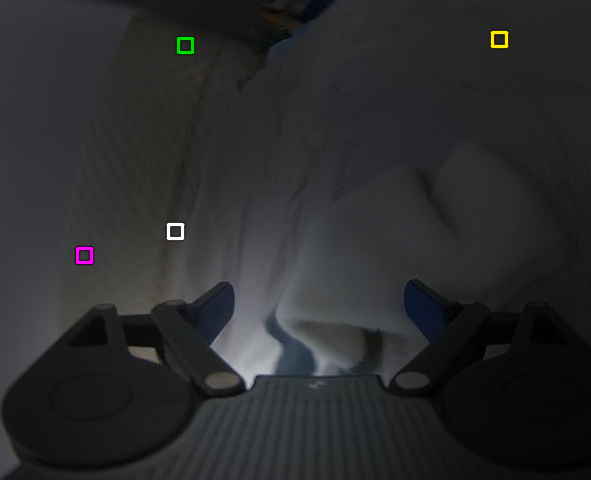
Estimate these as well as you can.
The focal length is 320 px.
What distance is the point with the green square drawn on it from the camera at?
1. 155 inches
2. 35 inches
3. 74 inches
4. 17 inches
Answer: 2.
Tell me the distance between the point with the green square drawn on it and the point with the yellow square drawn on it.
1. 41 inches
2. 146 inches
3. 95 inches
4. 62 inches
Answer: 1.
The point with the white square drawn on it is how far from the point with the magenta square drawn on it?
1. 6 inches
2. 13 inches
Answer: 2.
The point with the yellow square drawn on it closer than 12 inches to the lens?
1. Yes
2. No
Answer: 1.
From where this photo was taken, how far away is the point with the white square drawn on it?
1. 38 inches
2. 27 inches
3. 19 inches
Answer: 1.
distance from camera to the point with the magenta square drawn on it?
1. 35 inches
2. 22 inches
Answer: 1.
